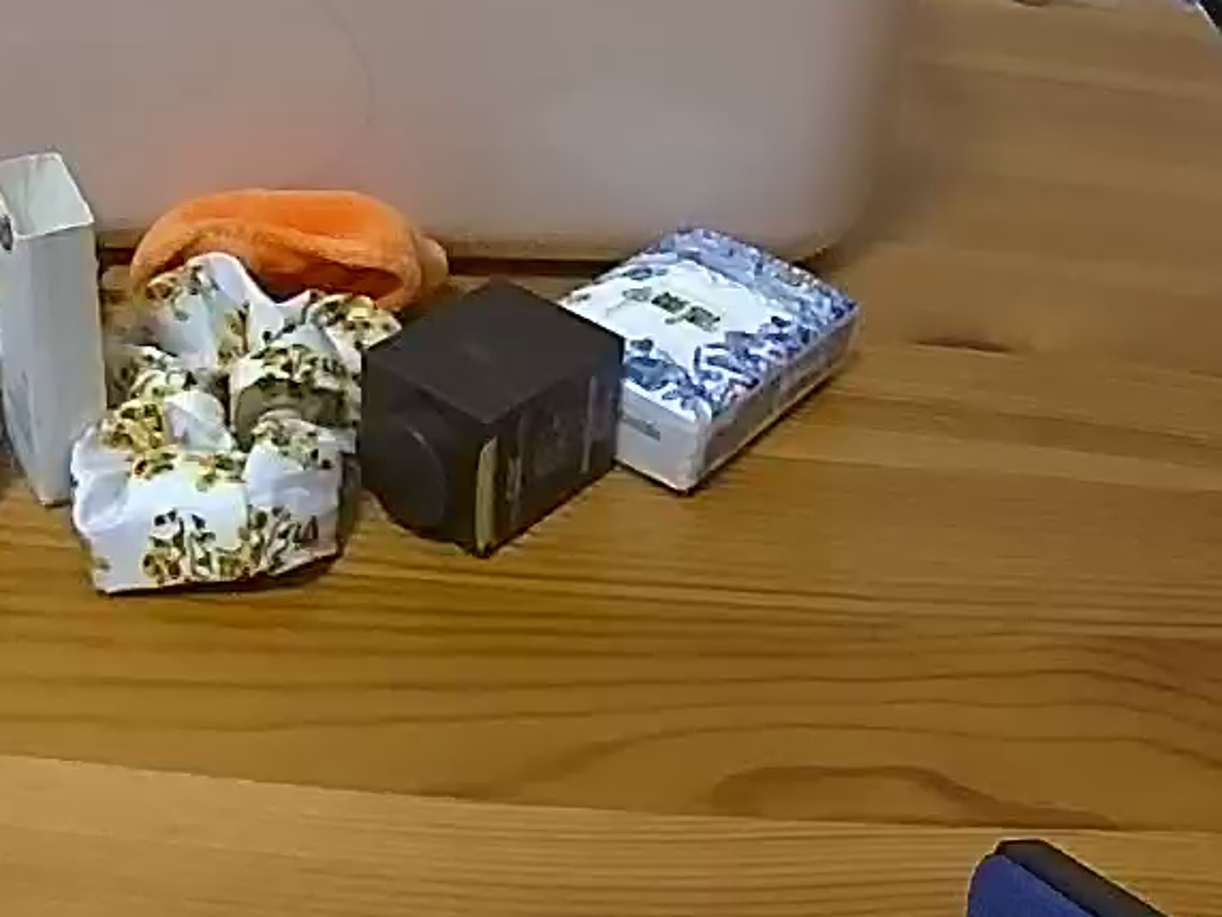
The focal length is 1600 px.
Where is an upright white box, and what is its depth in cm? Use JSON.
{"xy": [43, 317], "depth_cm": 27.7}
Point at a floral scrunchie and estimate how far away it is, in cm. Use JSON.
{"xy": [223, 456], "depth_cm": 28.9}
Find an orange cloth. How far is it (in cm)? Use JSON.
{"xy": [298, 242], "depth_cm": 32.9}
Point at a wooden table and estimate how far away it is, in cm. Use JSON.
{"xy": [1026, 524], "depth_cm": 31.1}
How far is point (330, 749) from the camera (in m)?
0.257
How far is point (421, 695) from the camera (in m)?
0.267
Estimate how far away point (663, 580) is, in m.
0.293
